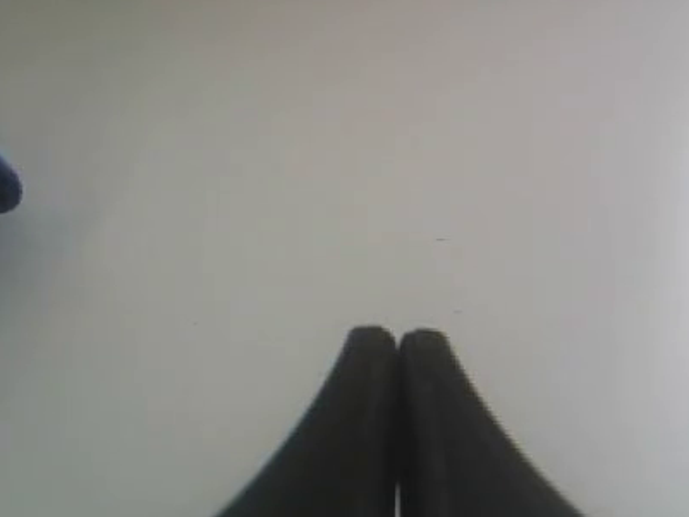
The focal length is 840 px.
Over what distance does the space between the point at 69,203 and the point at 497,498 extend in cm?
40.1

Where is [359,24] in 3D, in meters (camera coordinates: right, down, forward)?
(0.011, -0.169, 0.600)

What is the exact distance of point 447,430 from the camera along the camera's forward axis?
0.294 feet

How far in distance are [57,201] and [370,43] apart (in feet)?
0.790

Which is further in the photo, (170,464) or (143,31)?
(143,31)

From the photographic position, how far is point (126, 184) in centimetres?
45.6

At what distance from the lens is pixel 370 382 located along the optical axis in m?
0.100

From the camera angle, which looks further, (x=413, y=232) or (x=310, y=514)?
(x=413, y=232)

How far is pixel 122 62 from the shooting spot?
565mm

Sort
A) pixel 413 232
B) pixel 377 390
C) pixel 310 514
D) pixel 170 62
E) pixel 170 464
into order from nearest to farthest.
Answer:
pixel 310 514, pixel 377 390, pixel 170 464, pixel 413 232, pixel 170 62

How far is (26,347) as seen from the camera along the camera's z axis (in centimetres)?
36.7

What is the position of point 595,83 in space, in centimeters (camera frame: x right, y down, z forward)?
(15.9, -11.1, 52.3)

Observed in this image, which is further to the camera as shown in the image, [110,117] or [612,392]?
[110,117]

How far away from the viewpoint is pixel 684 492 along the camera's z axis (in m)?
0.299

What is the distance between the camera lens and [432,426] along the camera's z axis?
0.298ft

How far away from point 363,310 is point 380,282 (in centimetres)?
2.0

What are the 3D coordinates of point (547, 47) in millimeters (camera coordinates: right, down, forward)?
(139, -144, 562)

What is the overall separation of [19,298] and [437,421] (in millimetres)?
336

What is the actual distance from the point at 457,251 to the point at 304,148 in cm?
12.2

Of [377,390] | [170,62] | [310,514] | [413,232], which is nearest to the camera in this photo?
[310,514]

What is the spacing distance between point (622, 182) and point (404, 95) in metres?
0.149

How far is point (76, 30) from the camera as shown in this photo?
23.92 inches

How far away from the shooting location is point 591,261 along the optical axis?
39.2 cm
